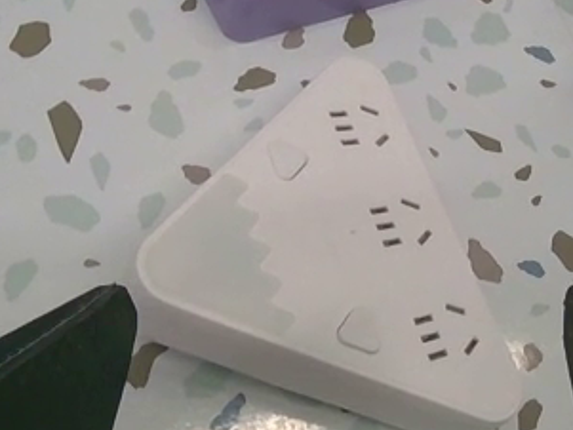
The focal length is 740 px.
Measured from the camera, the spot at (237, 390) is 26.4 cm away.
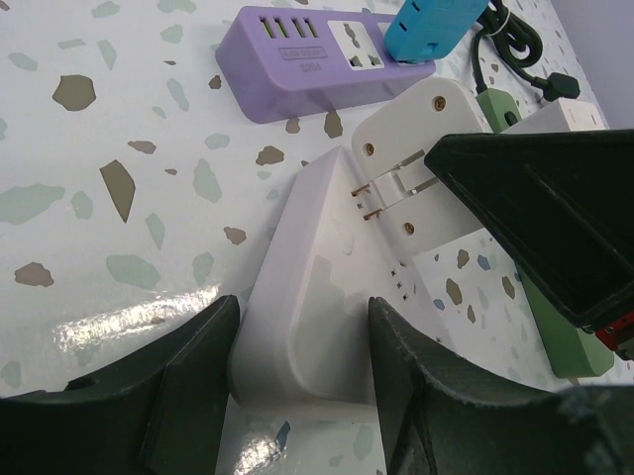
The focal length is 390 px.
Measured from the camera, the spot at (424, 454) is 6.9 cm away.
